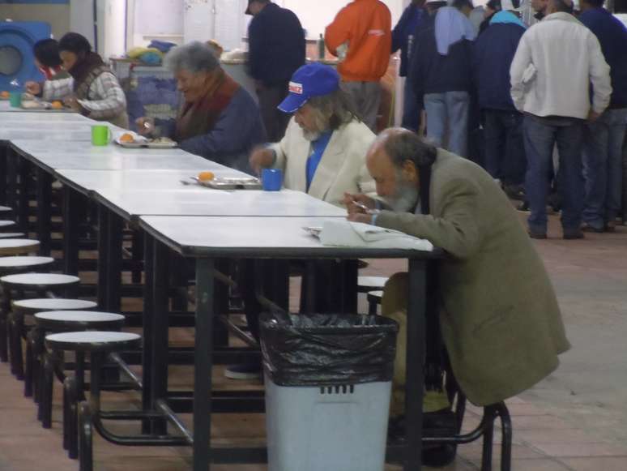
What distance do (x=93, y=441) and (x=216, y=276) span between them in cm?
183

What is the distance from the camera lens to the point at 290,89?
1013 centimetres

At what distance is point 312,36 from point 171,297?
73.2ft

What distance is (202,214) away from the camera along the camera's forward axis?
8.32 m

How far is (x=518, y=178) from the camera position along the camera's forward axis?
21.2 metres

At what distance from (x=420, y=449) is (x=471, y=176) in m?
0.86

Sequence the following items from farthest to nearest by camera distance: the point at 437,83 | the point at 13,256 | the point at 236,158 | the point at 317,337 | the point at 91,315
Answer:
the point at 437,83, the point at 236,158, the point at 13,256, the point at 91,315, the point at 317,337

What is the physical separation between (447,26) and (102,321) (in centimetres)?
1273

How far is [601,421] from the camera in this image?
931cm

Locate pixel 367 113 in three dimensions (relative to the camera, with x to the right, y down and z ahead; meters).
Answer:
(0.46, -1.03, 21.45)

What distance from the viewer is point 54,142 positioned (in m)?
13.5

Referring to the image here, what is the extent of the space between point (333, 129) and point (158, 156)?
8.50ft

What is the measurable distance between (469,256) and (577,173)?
33.2 feet

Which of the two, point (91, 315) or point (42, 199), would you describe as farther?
point (42, 199)

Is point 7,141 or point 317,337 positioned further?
point 7,141

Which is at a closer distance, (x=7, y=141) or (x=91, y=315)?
(x=91, y=315)

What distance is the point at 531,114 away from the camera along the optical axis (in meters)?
17.3

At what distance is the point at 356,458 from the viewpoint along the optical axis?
6.90m

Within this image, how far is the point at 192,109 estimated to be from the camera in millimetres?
12941

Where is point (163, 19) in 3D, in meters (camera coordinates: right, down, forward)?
(-1.99, -2.85, 33.40)

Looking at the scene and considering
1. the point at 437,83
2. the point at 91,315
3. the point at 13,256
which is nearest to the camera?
the point at 91,315

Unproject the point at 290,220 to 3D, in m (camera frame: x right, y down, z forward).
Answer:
(-0.07, -0.05, 8.11)

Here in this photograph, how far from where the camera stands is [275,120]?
22.0m
